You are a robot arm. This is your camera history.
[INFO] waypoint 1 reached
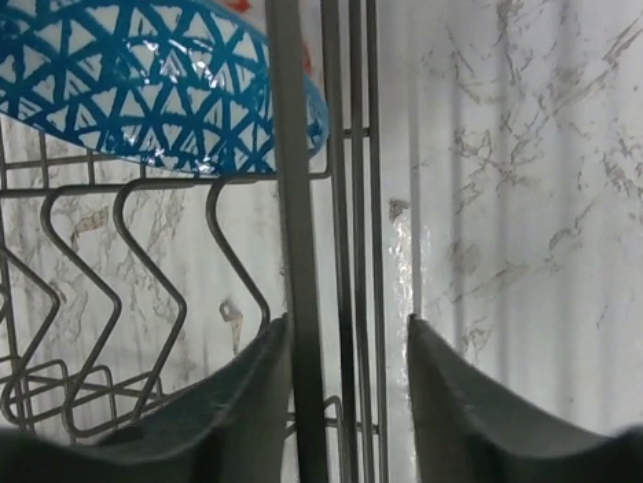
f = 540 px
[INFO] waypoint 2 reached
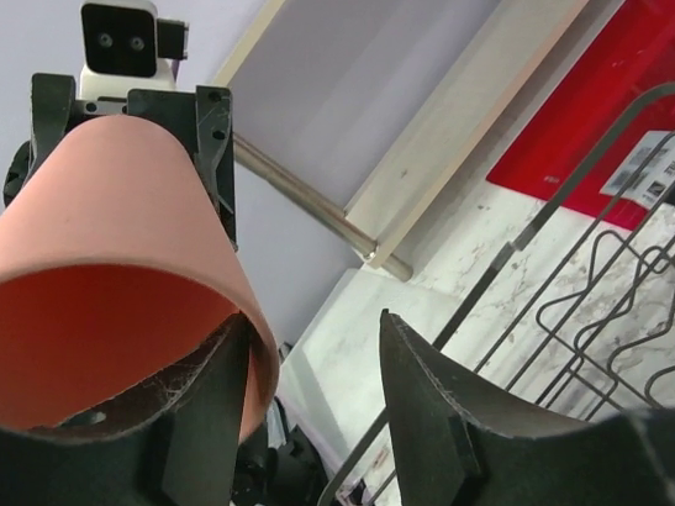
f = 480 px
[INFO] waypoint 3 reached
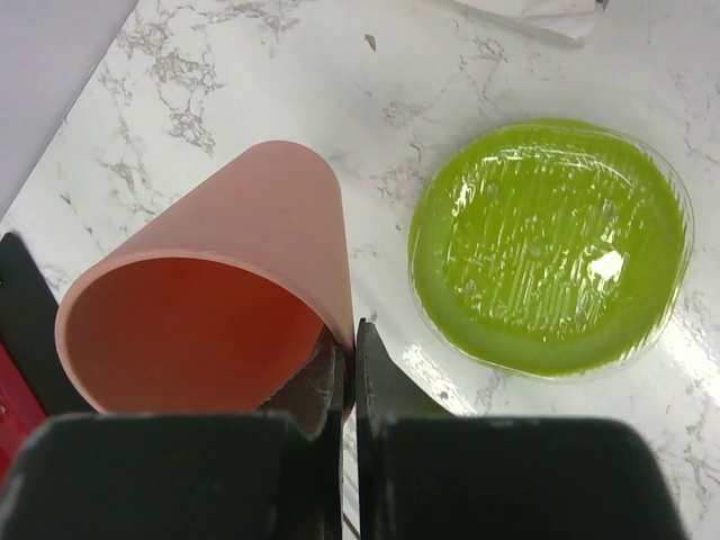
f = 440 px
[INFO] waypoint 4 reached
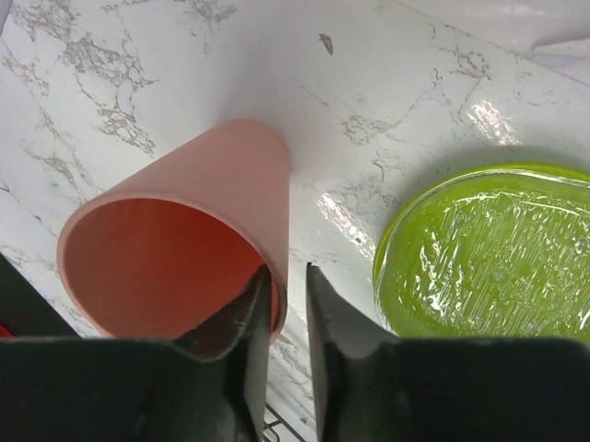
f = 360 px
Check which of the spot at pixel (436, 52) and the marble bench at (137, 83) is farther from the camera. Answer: The marble bench at (137, 83).
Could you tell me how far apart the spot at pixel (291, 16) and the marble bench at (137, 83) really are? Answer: ~11.7 cm.
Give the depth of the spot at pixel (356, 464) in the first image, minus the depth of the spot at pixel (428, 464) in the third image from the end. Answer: 13.9 cm.
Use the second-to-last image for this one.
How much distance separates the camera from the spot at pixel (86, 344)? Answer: ~12.7 cm.
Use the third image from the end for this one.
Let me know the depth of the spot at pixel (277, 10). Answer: ~50.9 cm.
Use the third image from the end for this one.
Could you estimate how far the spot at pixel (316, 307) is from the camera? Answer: ~86.3 cm.
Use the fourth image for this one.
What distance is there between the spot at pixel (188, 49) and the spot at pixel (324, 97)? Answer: ~9.2 cm.
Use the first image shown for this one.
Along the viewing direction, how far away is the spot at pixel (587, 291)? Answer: ~17.8 cm.
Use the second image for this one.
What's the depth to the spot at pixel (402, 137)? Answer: ~77.0 cm.
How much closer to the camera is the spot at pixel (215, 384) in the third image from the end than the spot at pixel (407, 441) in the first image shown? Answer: 11.6 cm.
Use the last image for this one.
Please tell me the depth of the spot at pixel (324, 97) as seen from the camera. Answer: ~21.6 cm.
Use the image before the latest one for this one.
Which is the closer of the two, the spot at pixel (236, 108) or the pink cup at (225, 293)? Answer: The pink cup at (225, 293).
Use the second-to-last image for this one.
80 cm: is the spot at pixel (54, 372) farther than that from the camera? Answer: No.
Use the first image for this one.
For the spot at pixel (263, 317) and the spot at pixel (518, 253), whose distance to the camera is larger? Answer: The spot at pixel (263, 317).
